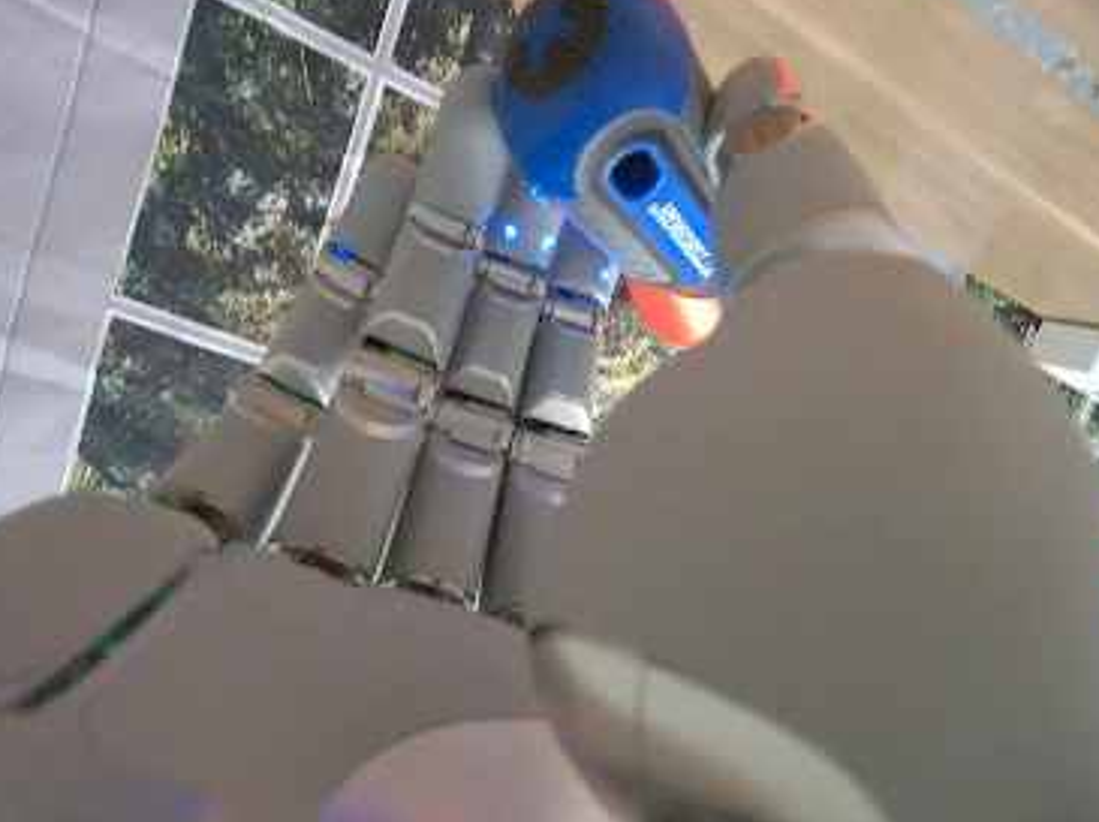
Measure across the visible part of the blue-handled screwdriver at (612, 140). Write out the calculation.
Physical size ≈ 2.9 cm
Endpoints: (518, 166), (704, 115)
Size in the image = √((704 - 518)² + (166 - 115)²) = 193 px
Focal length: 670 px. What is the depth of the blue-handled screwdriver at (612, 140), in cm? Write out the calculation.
Depth = focal length · physical size / size in the image = 670 · 2.9 / 193 = 10.1 cm
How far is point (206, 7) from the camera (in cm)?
42.3
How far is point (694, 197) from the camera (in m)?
0.105
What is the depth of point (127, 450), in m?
0.463
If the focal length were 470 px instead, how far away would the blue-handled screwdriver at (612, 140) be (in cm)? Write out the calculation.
Depth = focal length · physical size / size in the image = 470 · 2.9 / 193 = 7.1 cm
